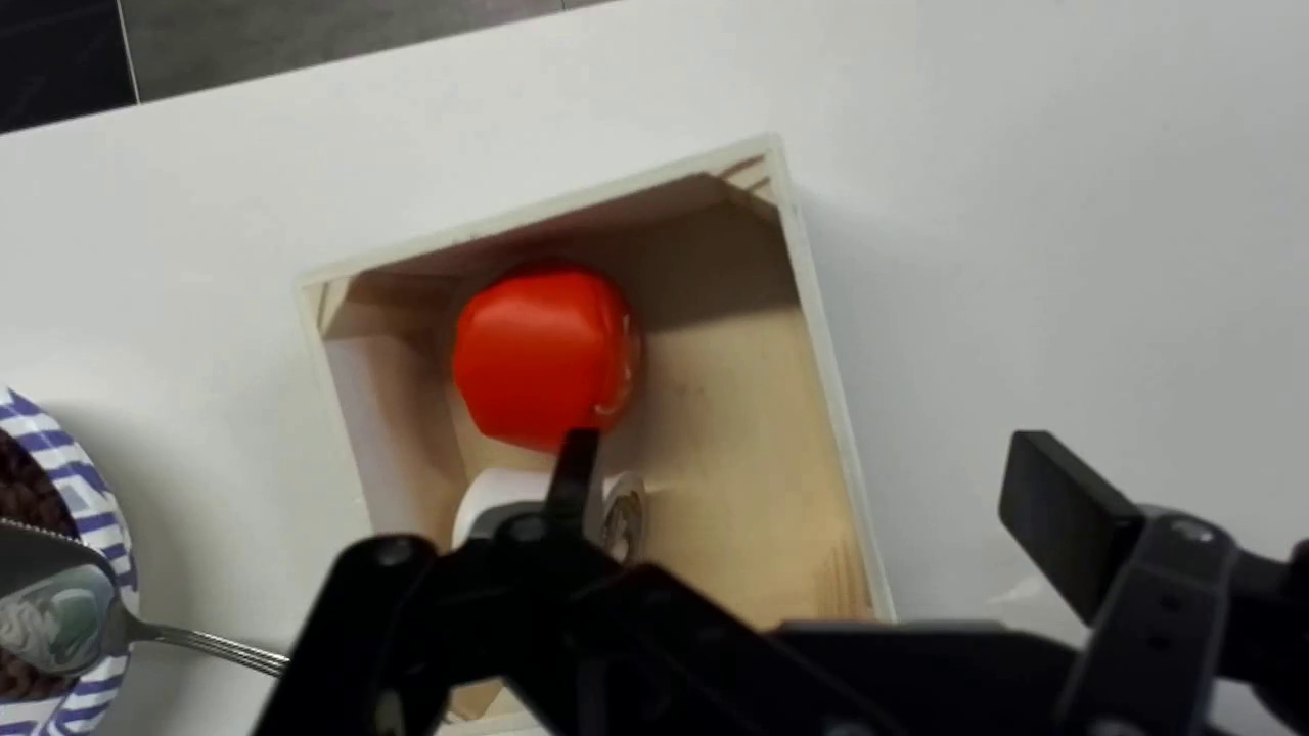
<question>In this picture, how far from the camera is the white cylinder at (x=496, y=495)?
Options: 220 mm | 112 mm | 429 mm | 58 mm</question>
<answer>220 mm</answer>
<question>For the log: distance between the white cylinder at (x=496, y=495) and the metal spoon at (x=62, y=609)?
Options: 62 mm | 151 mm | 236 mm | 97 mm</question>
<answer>151 mm</answer>
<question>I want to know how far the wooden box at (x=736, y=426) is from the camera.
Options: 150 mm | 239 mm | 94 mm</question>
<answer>239 mm</answer>
